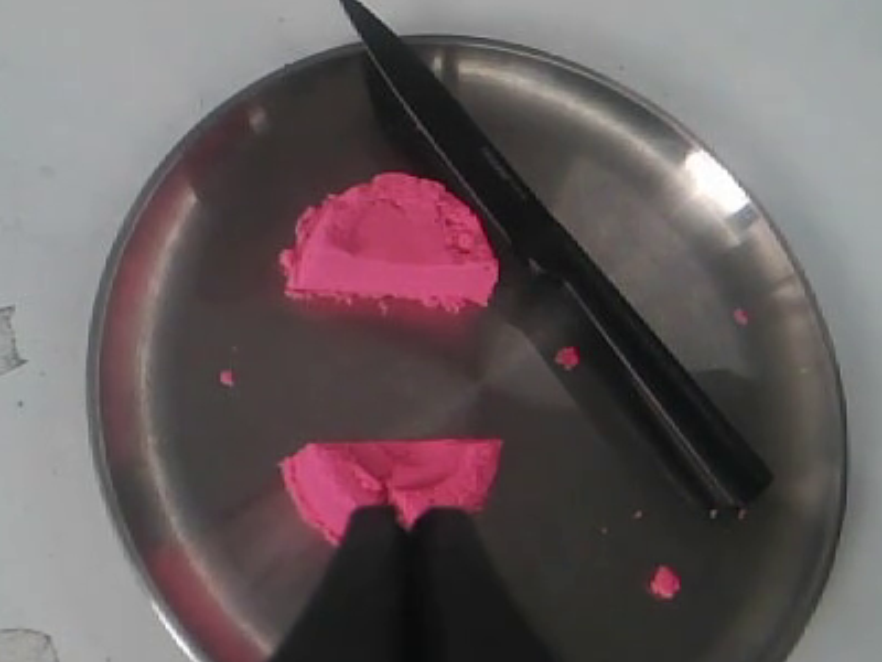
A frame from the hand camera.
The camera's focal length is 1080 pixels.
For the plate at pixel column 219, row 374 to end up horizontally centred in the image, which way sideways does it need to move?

right

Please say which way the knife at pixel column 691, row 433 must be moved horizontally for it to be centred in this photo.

left

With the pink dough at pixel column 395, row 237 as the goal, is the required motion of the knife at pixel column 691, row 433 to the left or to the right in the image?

left

